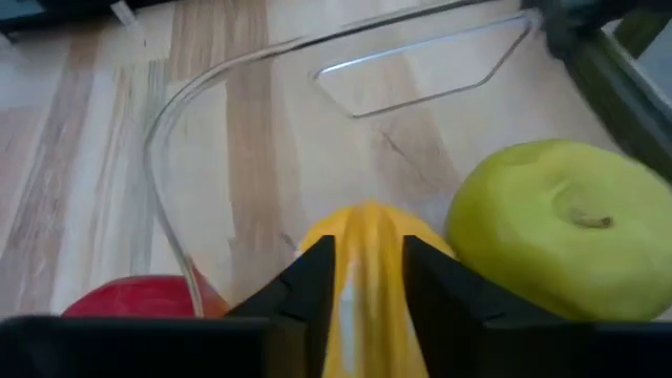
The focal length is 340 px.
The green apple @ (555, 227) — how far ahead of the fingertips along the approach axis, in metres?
0.006m.
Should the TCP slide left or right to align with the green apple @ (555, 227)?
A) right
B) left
A
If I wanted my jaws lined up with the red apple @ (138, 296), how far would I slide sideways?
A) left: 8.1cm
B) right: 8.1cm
A
